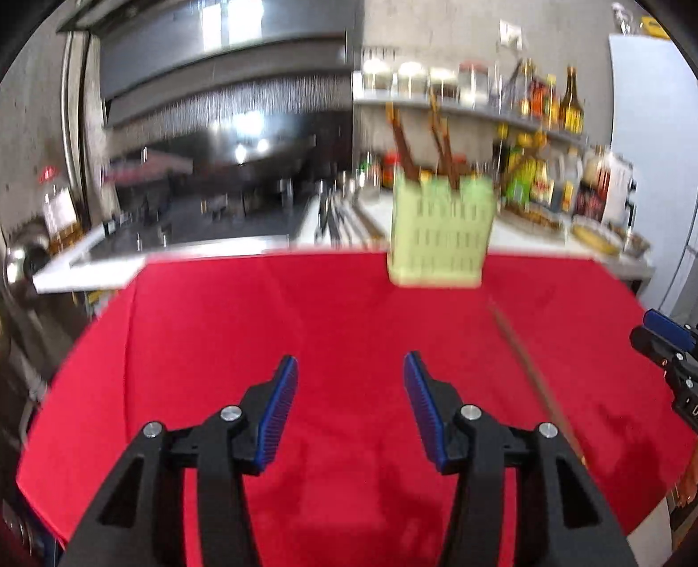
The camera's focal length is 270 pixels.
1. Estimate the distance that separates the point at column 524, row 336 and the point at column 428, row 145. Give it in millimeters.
Approximately 680 millimeters.
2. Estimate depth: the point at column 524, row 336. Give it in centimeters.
Approximately 27.9 centimeters.
